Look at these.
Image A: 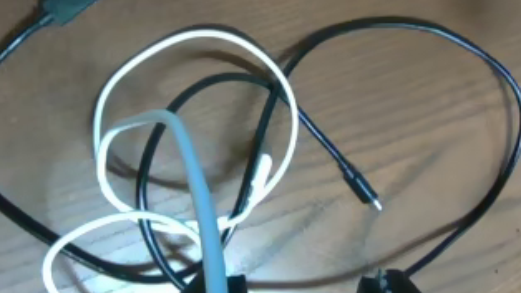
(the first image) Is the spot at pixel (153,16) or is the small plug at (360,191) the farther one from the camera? small plug at (360,191)
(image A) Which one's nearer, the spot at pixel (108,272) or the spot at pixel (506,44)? spot at pixel (108,272)
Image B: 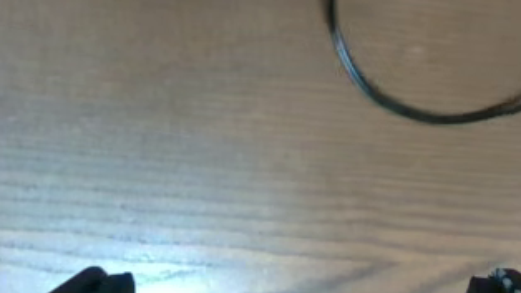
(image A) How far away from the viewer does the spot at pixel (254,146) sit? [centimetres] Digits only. 28.7
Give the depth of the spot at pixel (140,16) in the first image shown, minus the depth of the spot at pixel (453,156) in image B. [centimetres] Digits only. -5.6
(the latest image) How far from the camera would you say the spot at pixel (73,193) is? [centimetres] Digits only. 27.4
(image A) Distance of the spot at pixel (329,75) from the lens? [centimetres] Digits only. 30.0
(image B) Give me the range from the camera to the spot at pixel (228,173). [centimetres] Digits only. 29.1
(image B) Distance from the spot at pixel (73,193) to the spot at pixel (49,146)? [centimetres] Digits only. 2.6
